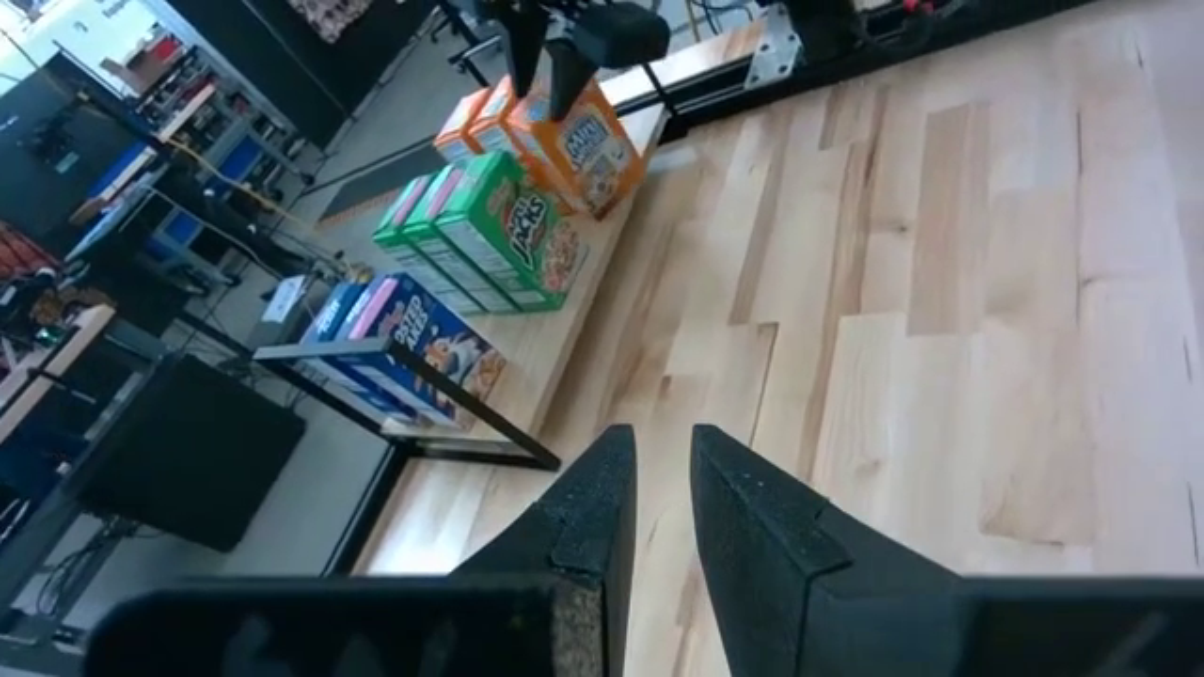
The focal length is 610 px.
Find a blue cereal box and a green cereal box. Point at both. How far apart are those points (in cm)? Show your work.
Blue cereal box: pixel (411, 318), depth ≈ 45.9 cm
Green cereal box: pixel (503, 226), depth ≈ 48.2 cm
Difference in the image plane ≈ 9.9 cm
Depth difference = 48.2 - 45.9 = 2.3 cm
Distance = sqrt(difference in the image plane^2 + depth difference^2) = sqrt(9.9^2 + 2.3^2) = 10.2 cm
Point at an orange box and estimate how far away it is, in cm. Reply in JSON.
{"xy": [584, 149], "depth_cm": 54.9}
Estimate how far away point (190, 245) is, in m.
3.653
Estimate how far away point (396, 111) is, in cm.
482.4
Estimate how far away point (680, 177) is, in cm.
62.8
